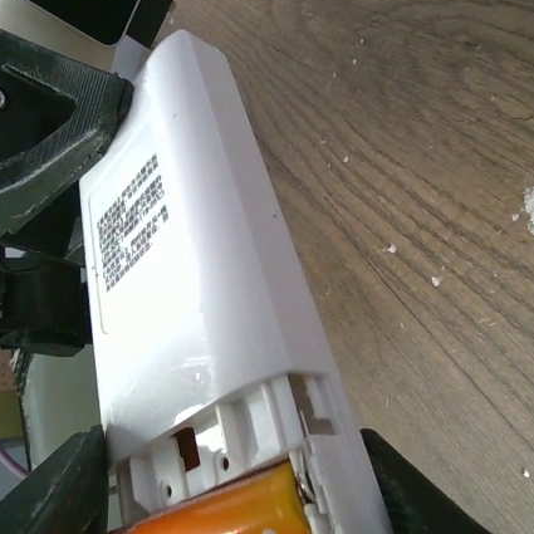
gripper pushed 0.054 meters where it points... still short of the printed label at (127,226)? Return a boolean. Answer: False
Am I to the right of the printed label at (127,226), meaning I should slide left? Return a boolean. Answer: True
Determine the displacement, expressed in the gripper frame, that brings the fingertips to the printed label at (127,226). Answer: Left: 0.026 meters; up: 0.038 meters; forward: 0.029 meters
